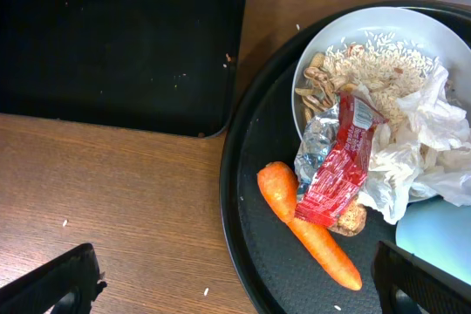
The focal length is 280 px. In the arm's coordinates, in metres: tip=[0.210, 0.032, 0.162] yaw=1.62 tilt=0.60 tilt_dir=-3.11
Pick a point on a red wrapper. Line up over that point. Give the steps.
Red wrapper: at (339, 177)
Where the gripper would land: (234, 222)
Offset right in the image ≈ 0.077 m
Offset up in the image ≈ 0.037 m
Image right, in the arm's axes = (cos(yaw), sin(yaw)) = (cos(1.62), sin(1.62)) = (-0.049, 0.999)
Image up, in the arm's axes = (-sin(yaw), cos(yaw)) = (-0.999, -0.049)
Move = offset right × image right + offset up × image up = 0.077 × (-0.049, 0.999) + 0.037 × (-0.999, -0.049) = (-0.041, 0.075) m
New position = tip + move = (0.210, 0.032) + (-0.041, 0.075) = (0.169, 0.107) m
Length of the move = √((-0.041)² + 0.075²) = 0.085 m
Lined up to begin with (within 0.02 m)? 0.085 ≥ 0.02, so no
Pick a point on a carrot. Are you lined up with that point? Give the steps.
Carrot: at (277, 183)
Where the gripper would land: (234, 222)
Offset right in the image ≈ 0.036 m
Offset up in the image ≈ 0.033 m
Image right, in the arm's axes = (cos(yaw), sin(yaw)) = (cos(1.62), sin(1.62)) = (-0.049, 0.999)
Image up, in the arm's axes = (-sin(yaw), cos(yaw)) = (-0.999, -0.049)
Move = offset right × image right + offset up × image up = 0.036 × (-0.049, 0.999) + 0.033 × (-0.999, -0.049) = (-0.035, 0.034) m
New position = tip + move = (0.210, 0.032) + (-0.035, 0.034) = (0.175, 0.066) m
Length of the move = √((-0.035)² + 0.034²) = 0.049 m
Lined up (within 0.02 m)? 0.049 ≥ 0.02, so no
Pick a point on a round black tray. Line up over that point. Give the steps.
Round black tray: at (290, 287)
Where the gripper would land: (234, 222)
Offset right in the image ≈ 0.050 m
Offset up in the image ≈ -0.058 m
Image right, in the arm's axes = (cos(yaw), sin(yaw)) = (cos(1.62), sin(1.62)) = (-0.049, 0.999)
Image up, in the arm's axes = (-sin(yaw), cos(yaw)) = (-0.999, -0.049)
Move = offset right × image right + offset up × image up = 0.050 × (-0.049, 0.999) + (-0.058) × (-0.999, -0.049) = (0.055, 0.053) m
New position = tip + move = (0.210, 0.032) + (0.055, 0.053) = (0.265, 0.085) m
Length of the move = √(0.055² + 0.053²) = 0.076 m
Lined up to begin with (within 0.02 m)? 0.076 ≥ 0.02, so no
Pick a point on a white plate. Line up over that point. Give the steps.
White plate: at (415, 27)
Where the gripper would land: (234, 222)
Offset right in the image ≈ 0.171 m
Offset up in the image ≈ 0.184 m
Image right, in the arm's axes = (cos(yaw), sin(yaw)) = (cos(1.62), sin(1.62)) = (-0.049, 0.999)
Image up, in the arm's axes = (-sin(yaw), cos(yaw)) = (-0.999, -0.049)
Move = offset right × image right + offset up × image up = 0.171 × (-0.049, 0.999) + 0.184 × (-0.999, -0.049) = (-0.192, 0.162) m
New position = tip + move = (0.210, 0.032) + (-0.192, 0.162) = (0.018, 0.194) m
Length of the move = √((-0.192)² + 0.162²) = 0.251 m
Lined up to begin with (within 0.02 m)? 0.251 ≥ 0.02, so no
